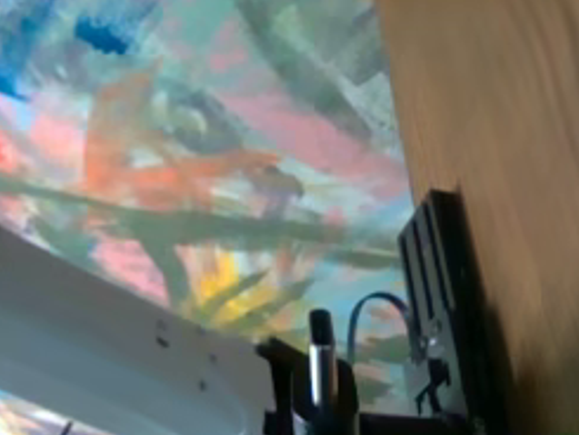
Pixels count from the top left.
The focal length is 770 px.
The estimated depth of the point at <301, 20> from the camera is 88 cm.
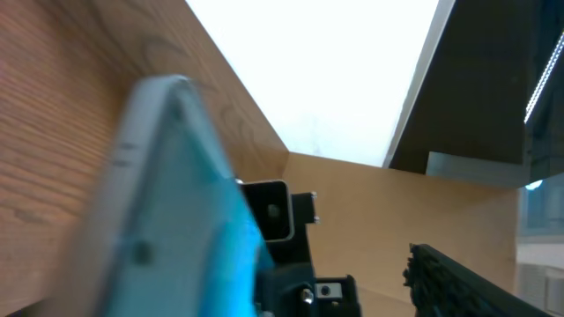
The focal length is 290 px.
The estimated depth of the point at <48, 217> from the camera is 31 cm.
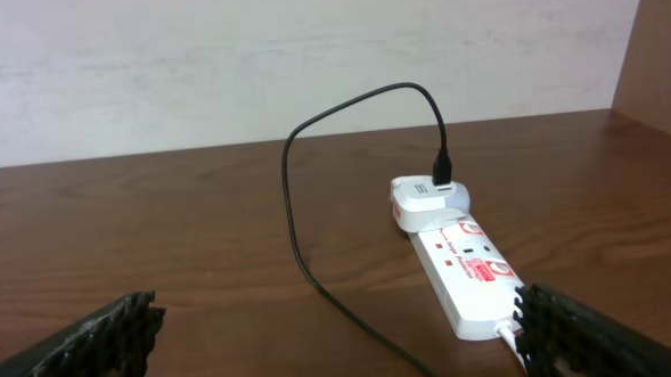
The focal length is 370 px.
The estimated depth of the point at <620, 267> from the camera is 33 cm.
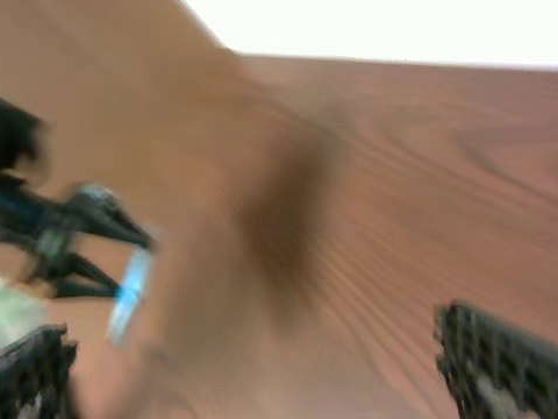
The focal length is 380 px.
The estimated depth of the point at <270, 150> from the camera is 62 cm.
